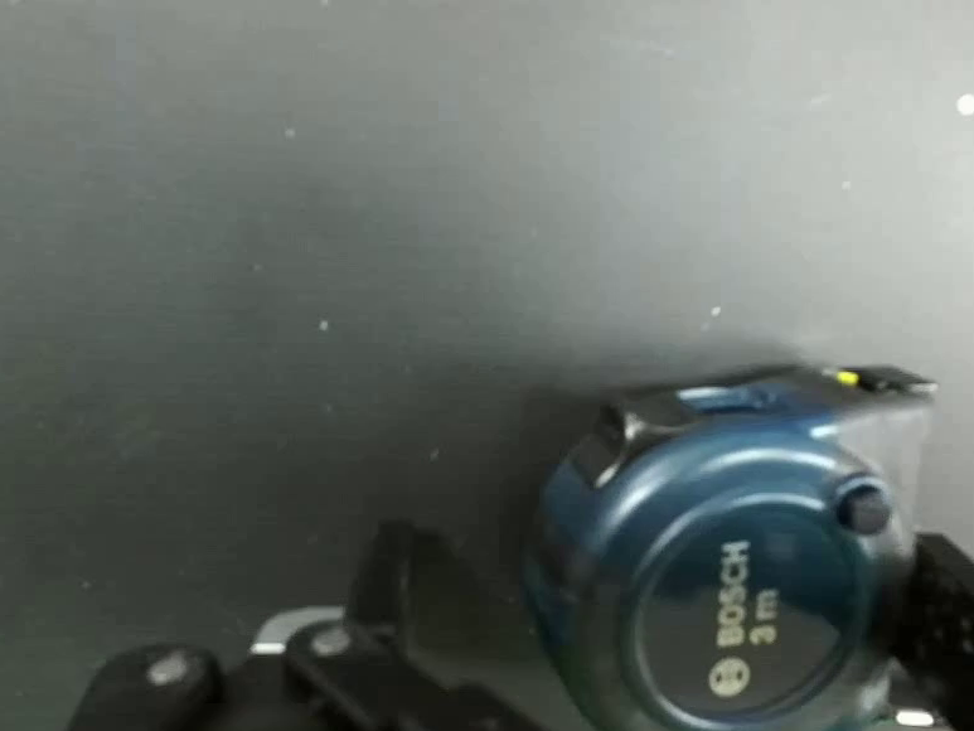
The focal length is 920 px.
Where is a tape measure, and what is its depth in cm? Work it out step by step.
Pixel: (722, 540)
Opposite edges: (528, 549), (910, 565)
Apparent size = sqrt((910 - 528)^2 + (565 - 549)^2) = 382 px
Physical size: about 6.0 cm
Distance from the camera = focal length * physical size / apparent size = 920 * 6.0 / 382 = 14.5 cm
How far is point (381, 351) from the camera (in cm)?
15.5
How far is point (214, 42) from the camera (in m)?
0.14
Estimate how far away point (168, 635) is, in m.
0.17
